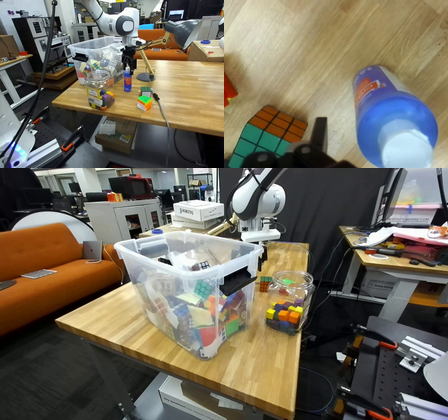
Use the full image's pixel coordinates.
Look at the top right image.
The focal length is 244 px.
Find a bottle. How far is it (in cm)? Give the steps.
Location: (396, 112)
Edge pixels: (362, 154), (416, 96)
Size in pixels = √((416 − 362)² + (154 − 96)²) = 79 px
Physical size ≈ 4.8 cm
Depth = focal length × physical size / size in pixels = 244 × 4.8 / 79 = 14.8 cm
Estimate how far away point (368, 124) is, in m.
0.141
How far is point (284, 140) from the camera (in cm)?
23.3
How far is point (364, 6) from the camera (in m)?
0.256
